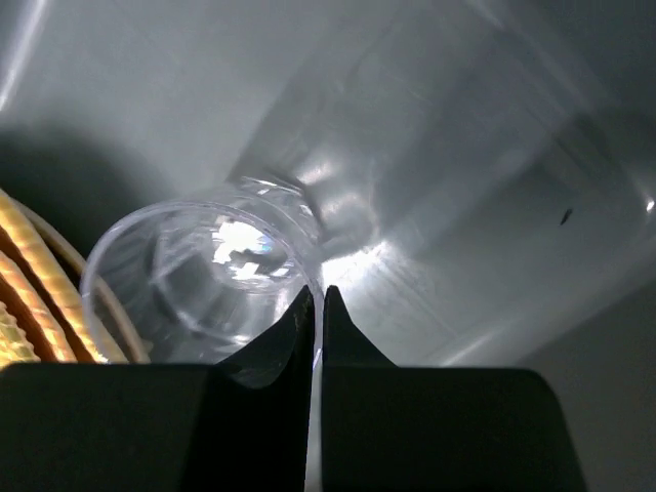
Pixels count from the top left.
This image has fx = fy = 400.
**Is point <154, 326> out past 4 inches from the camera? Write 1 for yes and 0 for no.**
1

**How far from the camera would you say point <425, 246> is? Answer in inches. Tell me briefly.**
About 8.2 inches from the camera.

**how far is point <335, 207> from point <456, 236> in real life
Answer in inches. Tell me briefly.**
Straight line: 2.5 inches.

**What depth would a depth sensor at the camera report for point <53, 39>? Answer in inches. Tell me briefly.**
It's 8.5 inches away.

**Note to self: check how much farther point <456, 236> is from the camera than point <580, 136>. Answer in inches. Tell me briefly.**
About 1.1 inches further away.

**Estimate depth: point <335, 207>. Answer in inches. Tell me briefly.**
8.3 inches or so.

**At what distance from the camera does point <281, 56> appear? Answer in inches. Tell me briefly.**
Looks like 7.6 inches.

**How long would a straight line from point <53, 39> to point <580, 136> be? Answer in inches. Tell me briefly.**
I'd say 10.6 inches.

